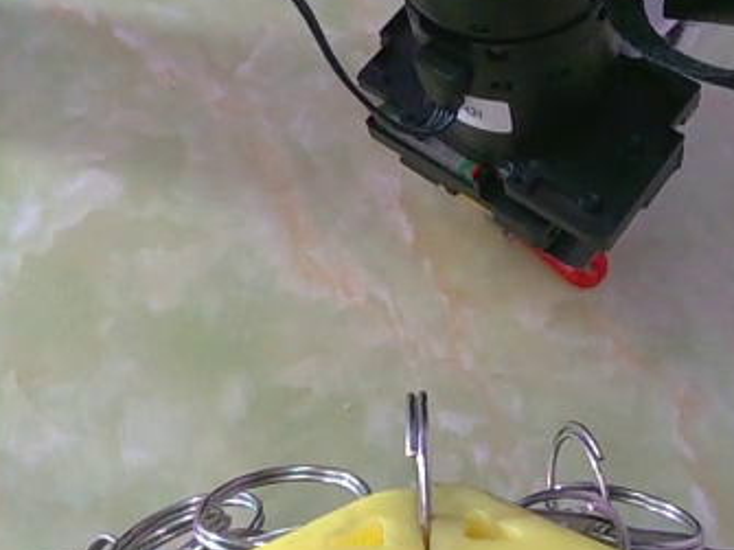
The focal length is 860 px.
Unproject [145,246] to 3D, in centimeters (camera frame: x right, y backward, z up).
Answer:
(-8.5, -33.3, 1.1)

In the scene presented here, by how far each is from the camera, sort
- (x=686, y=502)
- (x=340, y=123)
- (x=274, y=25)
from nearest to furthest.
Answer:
(x=686, y=502) < (x=340, y=123) < (x=274, y=25)

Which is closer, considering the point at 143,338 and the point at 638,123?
the point at 638,123

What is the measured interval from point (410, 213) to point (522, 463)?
109mm

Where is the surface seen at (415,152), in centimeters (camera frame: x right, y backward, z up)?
(1.5, -27.0, 3.9)

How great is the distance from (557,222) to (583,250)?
0.077 ft

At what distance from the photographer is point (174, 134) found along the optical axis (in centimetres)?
35.9

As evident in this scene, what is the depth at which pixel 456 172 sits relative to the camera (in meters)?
0.261

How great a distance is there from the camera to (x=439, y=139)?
258mm

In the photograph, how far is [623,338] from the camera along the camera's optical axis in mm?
336

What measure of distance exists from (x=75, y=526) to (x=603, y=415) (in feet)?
0.612

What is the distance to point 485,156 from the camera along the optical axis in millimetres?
248

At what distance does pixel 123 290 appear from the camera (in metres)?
0.324

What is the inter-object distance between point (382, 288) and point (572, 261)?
8.6 centimetres

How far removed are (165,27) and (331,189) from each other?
115 mm

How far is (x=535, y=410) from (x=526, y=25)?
0.556 feet

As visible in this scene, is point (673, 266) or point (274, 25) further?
point (274, 25)

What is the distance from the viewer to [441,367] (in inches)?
12.70

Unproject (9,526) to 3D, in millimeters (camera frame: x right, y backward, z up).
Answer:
(-112, -282, -79)

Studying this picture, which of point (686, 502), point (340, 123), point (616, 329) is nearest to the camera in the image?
point (686, 502)

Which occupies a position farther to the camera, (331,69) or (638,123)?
(331,69)

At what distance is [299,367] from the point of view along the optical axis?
317mm

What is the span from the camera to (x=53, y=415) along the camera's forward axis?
299 millimetres
